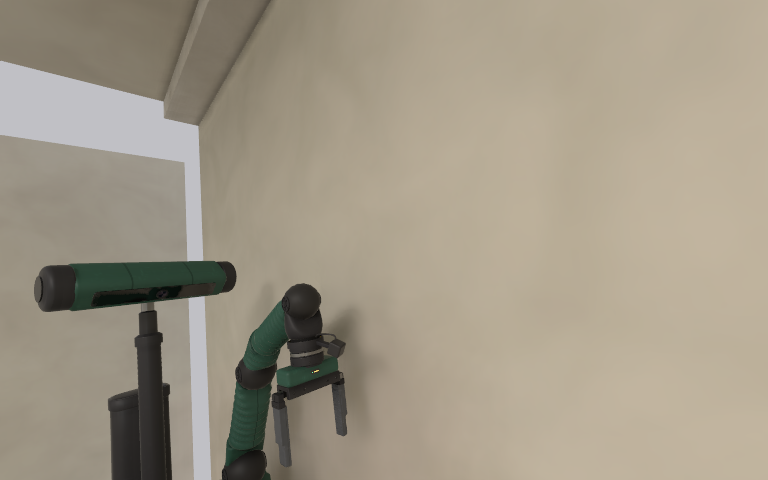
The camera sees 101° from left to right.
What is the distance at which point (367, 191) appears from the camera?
2.382ft

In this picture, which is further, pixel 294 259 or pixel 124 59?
pixel 124 59

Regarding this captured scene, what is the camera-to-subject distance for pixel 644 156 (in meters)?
0.363

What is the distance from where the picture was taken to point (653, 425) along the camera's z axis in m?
0.355

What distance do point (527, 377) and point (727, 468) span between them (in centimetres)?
19.8

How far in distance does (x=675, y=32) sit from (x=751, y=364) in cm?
34.9

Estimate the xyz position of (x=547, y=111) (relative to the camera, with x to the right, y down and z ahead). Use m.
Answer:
(0.227, -0.179, 0.440)

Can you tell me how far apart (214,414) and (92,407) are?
3.624 feet

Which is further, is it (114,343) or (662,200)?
(114,343)

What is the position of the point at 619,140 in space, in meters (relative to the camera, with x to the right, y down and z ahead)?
(0.282, -0.119, 0.380)

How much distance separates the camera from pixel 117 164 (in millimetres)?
2315

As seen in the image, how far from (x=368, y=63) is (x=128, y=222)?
2.421 meters

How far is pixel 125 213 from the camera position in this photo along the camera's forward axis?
229.8 centimetres

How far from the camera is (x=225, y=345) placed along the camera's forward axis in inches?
58.08

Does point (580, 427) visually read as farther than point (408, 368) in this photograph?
No

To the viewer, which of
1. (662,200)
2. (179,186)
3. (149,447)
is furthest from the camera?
(179,186)

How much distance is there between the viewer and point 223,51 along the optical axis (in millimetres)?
1336

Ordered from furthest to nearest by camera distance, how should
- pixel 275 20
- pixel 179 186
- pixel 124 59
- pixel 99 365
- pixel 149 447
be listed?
pixel 179 186, pixel 99 365, pixel 124 59, pixel 275 20, pixel 149 447

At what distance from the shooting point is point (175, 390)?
2319 millimetres

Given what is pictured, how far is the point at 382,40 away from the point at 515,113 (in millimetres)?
385

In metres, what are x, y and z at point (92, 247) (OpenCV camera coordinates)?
(-1.975, 0.051, 2.147)

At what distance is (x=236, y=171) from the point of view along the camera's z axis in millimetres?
1381

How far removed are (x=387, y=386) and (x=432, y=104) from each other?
575 millimetres
